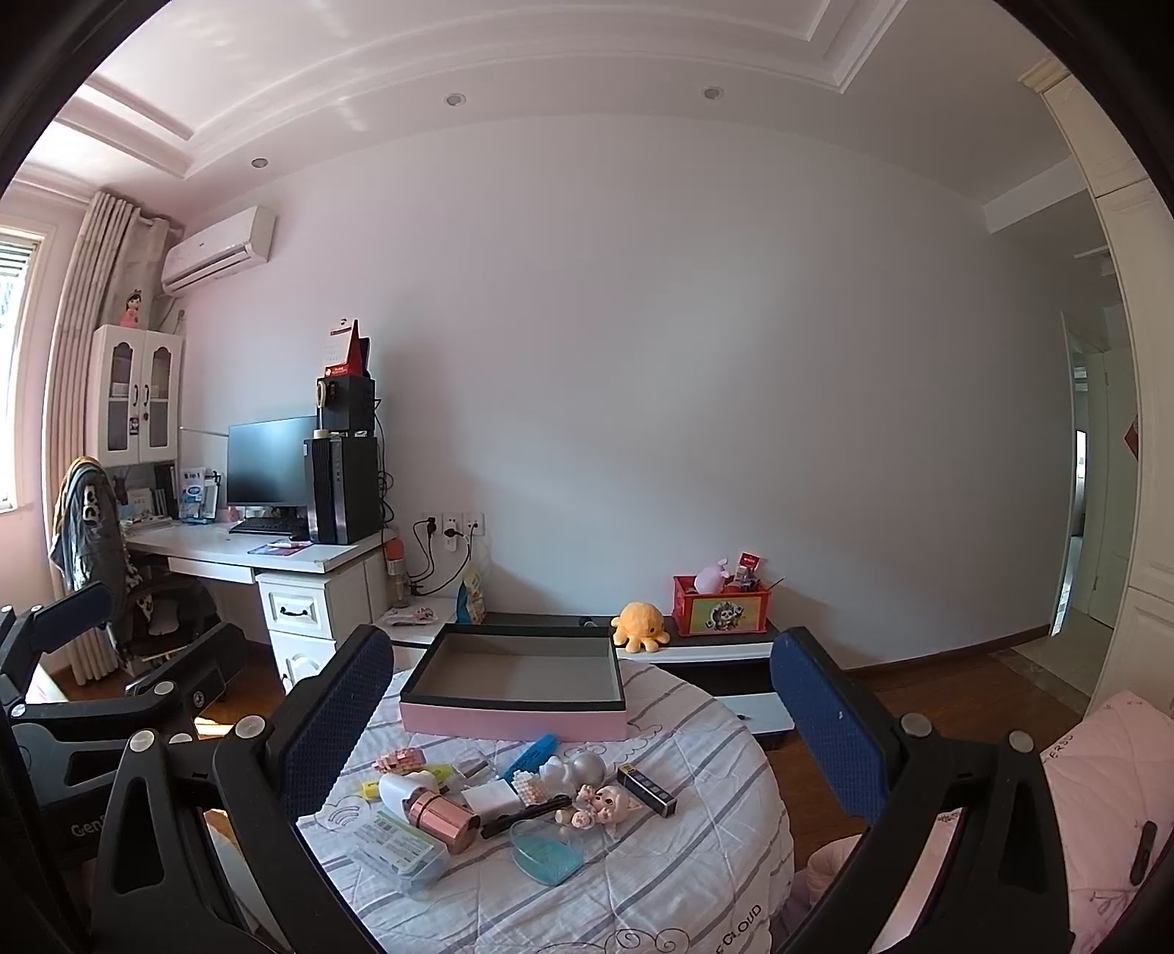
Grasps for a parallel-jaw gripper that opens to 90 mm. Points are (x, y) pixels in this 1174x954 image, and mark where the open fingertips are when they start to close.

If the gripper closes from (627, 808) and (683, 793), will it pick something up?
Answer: No

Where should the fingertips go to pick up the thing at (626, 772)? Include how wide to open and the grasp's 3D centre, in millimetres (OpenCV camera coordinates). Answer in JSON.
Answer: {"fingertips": [[622, 796], [659, 782]], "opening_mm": 46, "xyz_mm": [66, 298, 400]}

